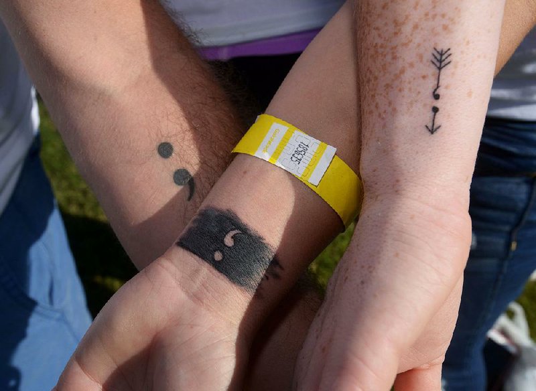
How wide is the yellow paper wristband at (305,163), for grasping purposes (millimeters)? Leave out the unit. 21
